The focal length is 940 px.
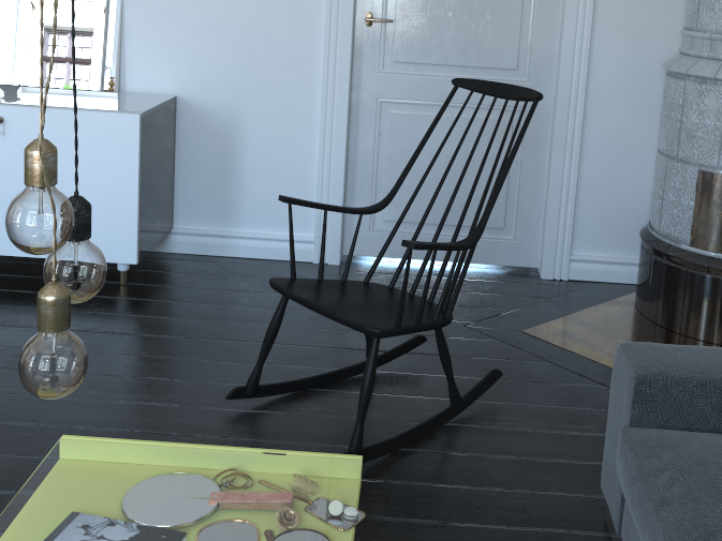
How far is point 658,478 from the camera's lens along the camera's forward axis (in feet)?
6.60

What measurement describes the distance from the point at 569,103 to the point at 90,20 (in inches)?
84.5

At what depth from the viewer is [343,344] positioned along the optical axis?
352cm

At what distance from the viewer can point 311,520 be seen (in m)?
10.6

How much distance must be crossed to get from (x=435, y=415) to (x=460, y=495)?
14.6 inches

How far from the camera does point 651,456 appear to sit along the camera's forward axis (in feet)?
6.84

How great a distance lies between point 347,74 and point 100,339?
5.01 ft

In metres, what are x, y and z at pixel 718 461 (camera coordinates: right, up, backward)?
(0.74, -0.39, -2.02)

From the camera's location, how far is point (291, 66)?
4.14 m

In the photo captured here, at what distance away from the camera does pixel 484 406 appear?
3.10 meters

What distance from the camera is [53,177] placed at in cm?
108

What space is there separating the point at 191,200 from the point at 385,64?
108 cm

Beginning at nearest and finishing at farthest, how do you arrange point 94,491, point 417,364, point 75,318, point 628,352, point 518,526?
1. point 628,352
2. point 518,526
3. point 417,364
4. point 75,318
5. point 94,491

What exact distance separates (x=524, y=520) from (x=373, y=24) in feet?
7.80

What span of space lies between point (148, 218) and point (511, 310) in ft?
19.9

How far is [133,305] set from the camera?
3782 mm

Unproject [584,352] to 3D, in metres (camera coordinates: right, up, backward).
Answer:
(0.82, -0.30, -3.54)

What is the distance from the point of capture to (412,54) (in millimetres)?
4137

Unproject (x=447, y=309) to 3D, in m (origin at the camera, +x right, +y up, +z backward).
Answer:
(0.26, -0.11, -2.89)

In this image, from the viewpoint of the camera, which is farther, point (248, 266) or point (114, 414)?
point (248, 266)

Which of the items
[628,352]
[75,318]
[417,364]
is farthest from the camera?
[75,318]

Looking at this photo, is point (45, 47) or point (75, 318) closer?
point (75, 318)

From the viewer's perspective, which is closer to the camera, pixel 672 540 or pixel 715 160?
pixel 672 540
